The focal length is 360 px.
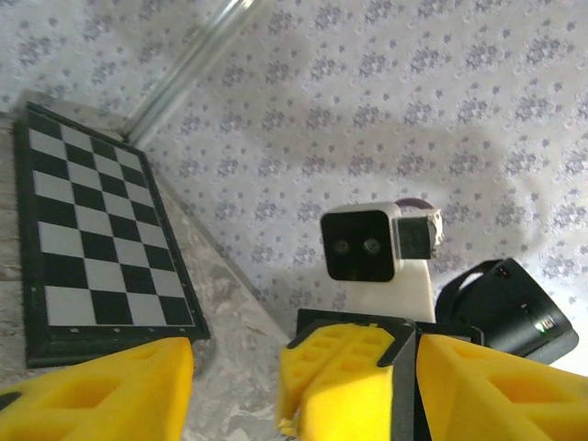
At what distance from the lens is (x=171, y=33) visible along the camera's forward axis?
23.44 inches

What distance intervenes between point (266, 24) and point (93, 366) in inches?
26.02

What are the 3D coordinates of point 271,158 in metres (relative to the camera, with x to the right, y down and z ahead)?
(-0.037, -0.112, 0.650)

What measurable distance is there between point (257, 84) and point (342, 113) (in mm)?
162

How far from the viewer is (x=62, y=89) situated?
530mm

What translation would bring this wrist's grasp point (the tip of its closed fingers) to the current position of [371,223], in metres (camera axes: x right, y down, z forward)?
(0.037, -0.033, 0.086)

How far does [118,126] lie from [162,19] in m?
0.224

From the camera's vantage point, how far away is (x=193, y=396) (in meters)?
0.412

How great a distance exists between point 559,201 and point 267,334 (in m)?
0.497

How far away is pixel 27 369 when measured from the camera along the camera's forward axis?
309 mm

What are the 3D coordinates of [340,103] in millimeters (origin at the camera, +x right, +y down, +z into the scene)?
(81, -197, 604)

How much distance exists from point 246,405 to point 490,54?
60.8 cm

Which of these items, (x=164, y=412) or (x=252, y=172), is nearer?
(x=164, y=412)

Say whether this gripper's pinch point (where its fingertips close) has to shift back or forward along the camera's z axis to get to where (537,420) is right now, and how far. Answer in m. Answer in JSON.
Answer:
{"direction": "back", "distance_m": 0.037}

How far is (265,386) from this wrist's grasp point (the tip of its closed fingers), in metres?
0.471

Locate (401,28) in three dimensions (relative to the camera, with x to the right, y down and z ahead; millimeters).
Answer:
(172, -302, 563)

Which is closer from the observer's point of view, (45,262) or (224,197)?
(45,262)

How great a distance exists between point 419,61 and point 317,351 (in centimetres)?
55.8

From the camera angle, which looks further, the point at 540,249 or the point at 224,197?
the point at 224,197

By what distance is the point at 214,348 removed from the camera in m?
0.488

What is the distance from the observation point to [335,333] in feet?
0.488

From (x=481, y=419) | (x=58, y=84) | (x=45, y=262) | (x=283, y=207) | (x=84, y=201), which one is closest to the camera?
(x=481, y=419)

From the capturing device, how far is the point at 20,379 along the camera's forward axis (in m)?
0.299

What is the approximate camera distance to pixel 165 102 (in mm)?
679

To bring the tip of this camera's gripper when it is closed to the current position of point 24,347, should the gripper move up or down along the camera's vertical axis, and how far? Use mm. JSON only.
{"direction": "down", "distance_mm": 79}

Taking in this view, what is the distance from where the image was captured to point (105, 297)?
0.360 m

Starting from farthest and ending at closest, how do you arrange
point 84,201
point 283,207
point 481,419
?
point 283,207
point 84,201
point 481,419
